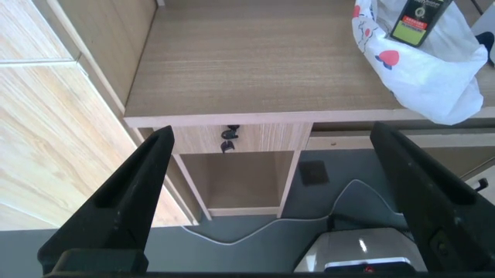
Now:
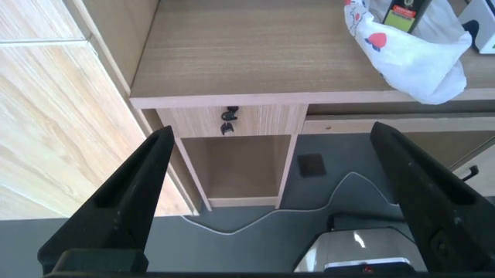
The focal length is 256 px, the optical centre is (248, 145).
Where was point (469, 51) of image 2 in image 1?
[485, 66]
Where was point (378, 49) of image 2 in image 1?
[389, 67]
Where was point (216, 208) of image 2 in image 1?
[216, 218]
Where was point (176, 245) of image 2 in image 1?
[175, 256]
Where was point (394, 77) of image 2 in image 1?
[406, 96]
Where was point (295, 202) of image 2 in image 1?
[297, 211]
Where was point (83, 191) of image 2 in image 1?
[77, 204]
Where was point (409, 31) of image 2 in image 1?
[419, 43]
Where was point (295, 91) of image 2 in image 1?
[300, 110]
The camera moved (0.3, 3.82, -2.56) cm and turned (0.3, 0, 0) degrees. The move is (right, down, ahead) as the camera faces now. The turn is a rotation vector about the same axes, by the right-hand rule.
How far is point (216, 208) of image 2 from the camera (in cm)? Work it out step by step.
In image 1: (216, 218)
Lens distortion: small
Corrected for the turn = (216, 218) rotated by (-0.3, 0, 0) degrees = (216, 219)
Disparity in y = 219 - 208 = 11 px
Pixels from centre = 219 - 145 = 74 px
Depth = (focal length · move down - pixels from centre · move ahead) / disparity = (256 · 3.82 - 74 · (-2.56)) / 11 = (977.92 - (-189.44)) / 11 = 1167.36 / 11 = 106.1 cm
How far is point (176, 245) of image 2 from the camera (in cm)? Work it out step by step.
In image 1: (175, 256)
Lens distortion: small
Corrected for the turn = (175, 256) rotated by (-0.3, 0, 0) degrees = (175, 258)
Disparity in y = 258 - 245 = 13 px
Pixels from centre = 258 - 145 = 113 px
Depth = (focal length · move down - pixels from centre · move ahead) / disparity = (256 · 3.82 - 113 · (-2.56)) / 13 = (977.92 - (-289.28)) / 13 = 1267.2 / 13 = 97.5 cm
